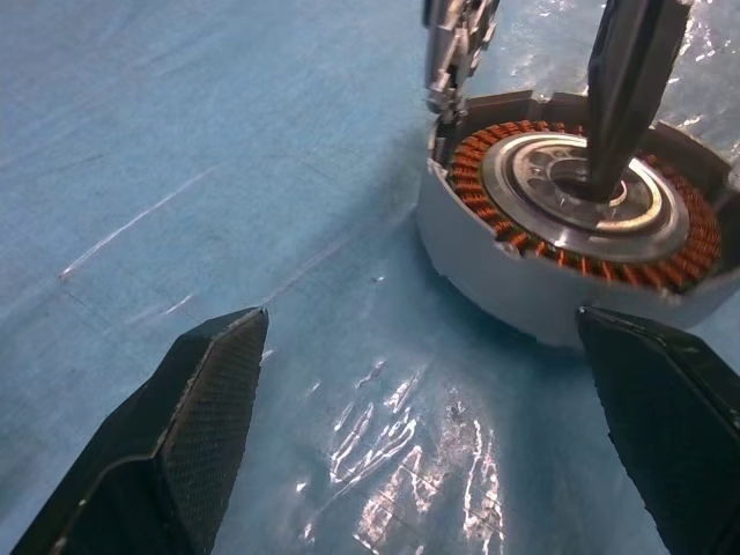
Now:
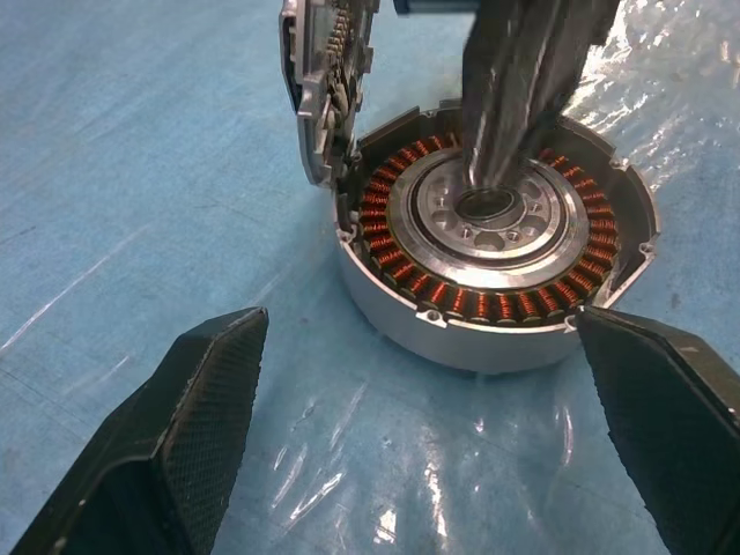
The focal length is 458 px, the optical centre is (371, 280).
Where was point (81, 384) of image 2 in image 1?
[145, 316]
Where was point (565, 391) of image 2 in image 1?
hidden
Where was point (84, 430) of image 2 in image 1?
[148, 362]
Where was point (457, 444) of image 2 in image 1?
[522, 422]
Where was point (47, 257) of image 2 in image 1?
[113, 186]
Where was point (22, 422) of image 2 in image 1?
[85, 346]
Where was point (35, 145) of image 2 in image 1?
[101, 72]
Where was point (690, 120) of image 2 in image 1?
out of view
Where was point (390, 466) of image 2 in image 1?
[455, 435]
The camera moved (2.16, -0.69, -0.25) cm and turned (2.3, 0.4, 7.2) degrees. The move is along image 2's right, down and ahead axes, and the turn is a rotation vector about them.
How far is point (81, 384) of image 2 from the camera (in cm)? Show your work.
In image 1: (145, 316)
Lens distortion: small
With the camera's turn undone = (145, 316) rotated by (-2.3, -0.4, -7.2) degrees = (147, 363)
Shift in x = 147 - 81 = 66 px
Pixels from centre = 147 - 371 = -224 px
Depth = (focal length * move right - pixels from centre * move ahead) / shift = (458 * 2.16 - (-224) * (-0.25)) / 66 = (989.28 - 56) / 66 = 933.28 / 66 = 14.1 cm
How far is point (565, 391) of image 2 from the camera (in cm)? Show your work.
In image 1: hidden, so can't triangulate
Estimated depth ~ 13.3 cm
